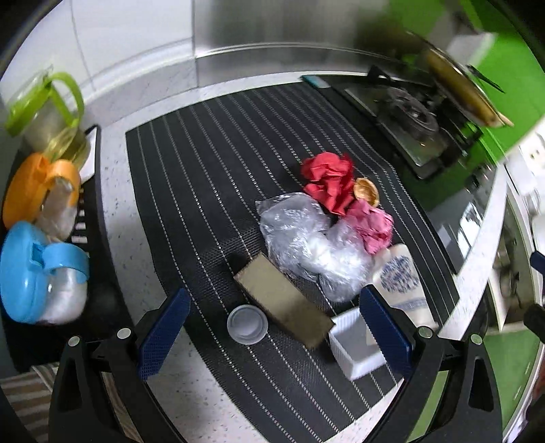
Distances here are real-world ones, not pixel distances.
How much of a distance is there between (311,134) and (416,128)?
0.20 meters

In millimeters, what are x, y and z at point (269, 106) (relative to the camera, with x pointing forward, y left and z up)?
(252, 8, 170)

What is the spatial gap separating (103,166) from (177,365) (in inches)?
9.28

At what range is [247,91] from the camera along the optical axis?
26.1 cm

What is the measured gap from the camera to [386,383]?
149mm

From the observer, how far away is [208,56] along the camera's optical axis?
21.1 centimetres

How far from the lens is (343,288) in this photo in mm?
159

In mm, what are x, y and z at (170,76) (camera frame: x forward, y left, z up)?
(209, 148, 218)

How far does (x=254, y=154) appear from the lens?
0.705 feet

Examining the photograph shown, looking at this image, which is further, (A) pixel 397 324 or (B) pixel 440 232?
(B) pixel 440 232

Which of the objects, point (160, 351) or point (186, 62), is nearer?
point (160, 351)

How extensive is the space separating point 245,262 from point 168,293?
0.07m

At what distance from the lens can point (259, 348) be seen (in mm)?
149

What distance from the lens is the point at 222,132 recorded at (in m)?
0.22

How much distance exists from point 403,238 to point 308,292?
0.438 feet

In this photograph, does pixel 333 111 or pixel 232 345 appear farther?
pixel 333 111

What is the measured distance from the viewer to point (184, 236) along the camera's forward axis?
17.2 centimetres

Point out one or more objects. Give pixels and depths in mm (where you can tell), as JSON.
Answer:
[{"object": "white tray", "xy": [354, 344], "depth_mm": 132}, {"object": "clear lid", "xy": [248, 323]}, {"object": "blue-printed pouch", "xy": [402, 283], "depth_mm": 147}, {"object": "black striped mat", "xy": [211, 164], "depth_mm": 203}, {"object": "clear plastic bag", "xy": [307, 242]}, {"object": "brown box", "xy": [283, 300], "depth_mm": 121}]
